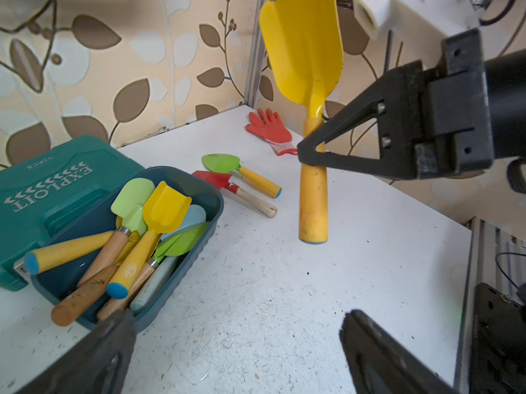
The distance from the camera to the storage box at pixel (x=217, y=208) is 15 inches.
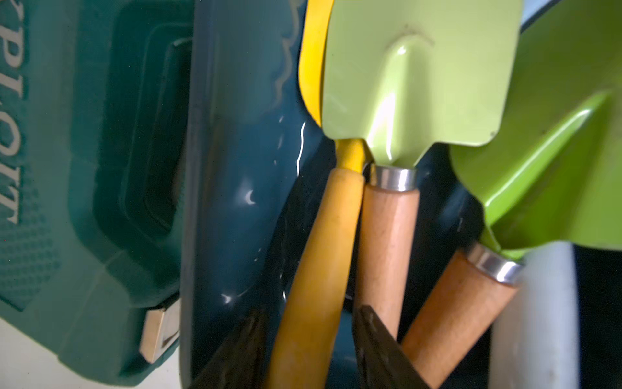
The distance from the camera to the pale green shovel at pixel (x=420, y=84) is 3 inches.
